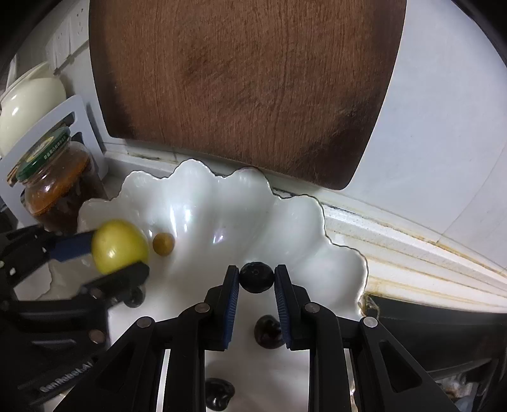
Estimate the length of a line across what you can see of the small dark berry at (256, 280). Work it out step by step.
Actual size ≈ 2.1 cm
Endpoints: (254, 261), (258, 293)
Apparent size = √((258 - 254)² + (293 - 261)²) = 32 px
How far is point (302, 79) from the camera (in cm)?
8.5
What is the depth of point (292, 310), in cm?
8.0
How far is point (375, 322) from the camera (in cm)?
6.3
